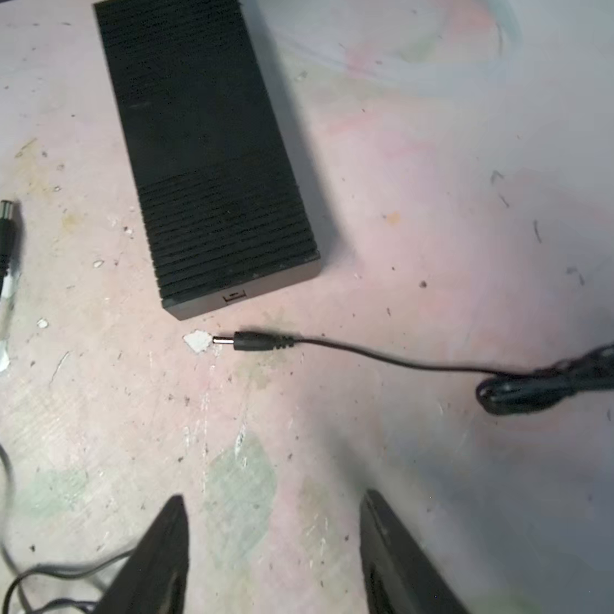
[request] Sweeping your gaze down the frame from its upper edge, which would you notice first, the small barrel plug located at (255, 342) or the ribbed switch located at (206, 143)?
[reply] the ribbed switch
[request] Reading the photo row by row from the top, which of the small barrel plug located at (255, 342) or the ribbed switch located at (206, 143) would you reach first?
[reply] the ribbed switch
